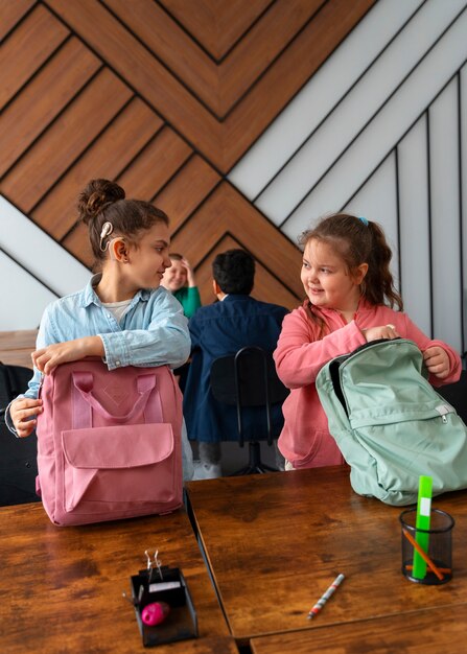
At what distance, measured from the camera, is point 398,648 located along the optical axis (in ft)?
3.00

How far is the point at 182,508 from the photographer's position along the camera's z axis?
1.42m

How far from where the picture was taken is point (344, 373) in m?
1.45

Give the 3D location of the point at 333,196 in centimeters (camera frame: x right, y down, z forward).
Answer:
(72, -93, 486)

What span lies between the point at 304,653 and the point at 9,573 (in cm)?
54

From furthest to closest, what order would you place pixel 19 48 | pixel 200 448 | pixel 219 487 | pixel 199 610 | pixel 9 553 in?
pixel 19 48
pixel 200 448
pixel 219 487
pixel 9 553
pixel 199 610

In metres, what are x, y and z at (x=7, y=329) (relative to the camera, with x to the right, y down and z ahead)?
(-1.55, 0.02, 4.67)

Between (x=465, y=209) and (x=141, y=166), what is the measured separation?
236 cm

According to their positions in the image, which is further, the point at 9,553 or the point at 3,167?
the point at 3,167

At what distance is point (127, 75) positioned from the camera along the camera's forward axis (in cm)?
460

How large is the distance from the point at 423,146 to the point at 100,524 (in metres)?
4.26

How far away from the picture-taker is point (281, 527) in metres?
1.30

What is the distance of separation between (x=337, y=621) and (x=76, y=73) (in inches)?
171

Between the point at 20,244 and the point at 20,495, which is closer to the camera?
the point at 20,495

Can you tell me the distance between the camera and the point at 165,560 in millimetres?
1180

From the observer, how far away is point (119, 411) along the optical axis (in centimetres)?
136

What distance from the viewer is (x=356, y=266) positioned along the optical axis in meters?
1.82

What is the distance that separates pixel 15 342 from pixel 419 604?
349cm

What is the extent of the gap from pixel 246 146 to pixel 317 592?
13.3 feet

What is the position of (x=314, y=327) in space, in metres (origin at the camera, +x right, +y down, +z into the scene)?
(0.22, 0.00, 1.85)

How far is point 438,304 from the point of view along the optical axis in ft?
16.6

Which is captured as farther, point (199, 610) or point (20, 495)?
point (20, 495)

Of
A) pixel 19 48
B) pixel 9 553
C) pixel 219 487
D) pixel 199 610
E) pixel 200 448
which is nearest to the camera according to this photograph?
pixel 199 610
